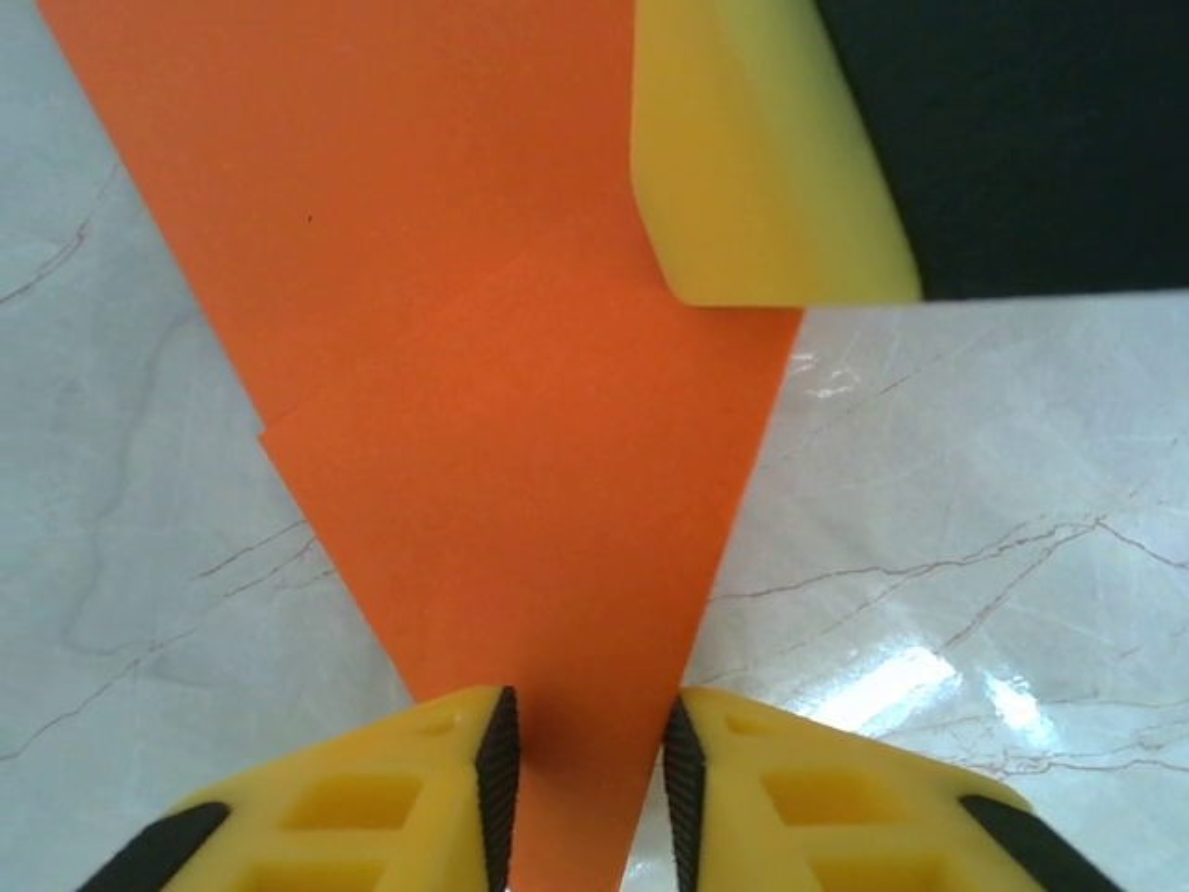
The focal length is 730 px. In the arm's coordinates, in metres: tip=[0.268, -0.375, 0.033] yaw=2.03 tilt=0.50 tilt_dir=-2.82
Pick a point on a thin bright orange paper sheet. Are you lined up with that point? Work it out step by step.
Thin bright orange paper sheet: at (513, 437)
Spot straight below the gripper: (587, 713)
Error right in the image: about -0.010 m
Error up in the image: about 0.037 m
Image right, in the arm's axes = (cos(yaw), sin(yaw)) = (cos(2.03), sin(2.03)) = (-0.443, 0.896)
Image up, in the arm's axes = (-sin(yaw), cos(yaw)) = (-0.896, -0.443)
Move = error right * image right + error up * image up = -0.010 * (-0.443, 0.896) + 0.037 * (-0.896, -0.443) = (-0.029, -0.025) m
Target = tip + move = (0.268, -0.375) + (-0.029, -0.025) = (0.239, -0.400) m
Length of the move = sqrt((-0.029)^2 + (-0.025)^2) = 0.038 m
Lined up (within 0.02 m)? 0.038 >= 0.02, so no
